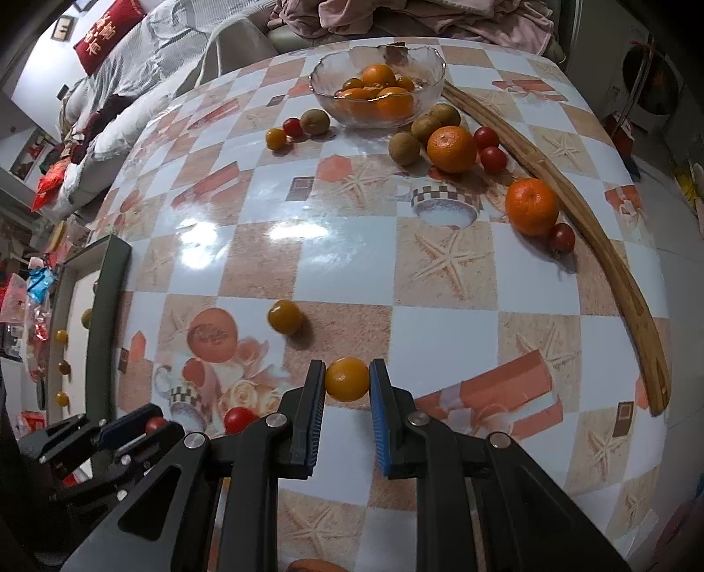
**Depth to the spot at pixel (x=294, y=463), please. (Unit: millimetres) Tell me briefly.**
Close to 61 mm.

**Which is at less depth: the spot at pixel (x=520, y=439) or the spot at pixel (x=384, y=110)? Tell me briefly.**
Closer: the spot at pixel (x=520, y=439)

**What depth would a depth sensor at the camera report for the spot at pixel (x=403, y=76), in millimetres? Tell me briefly.**
It's 206 mm away.

**Report the depth value at the spot at pixel (x=118, y=367). (Unit: millimetres) Tell me briefly.**
Depth: 208 mm.

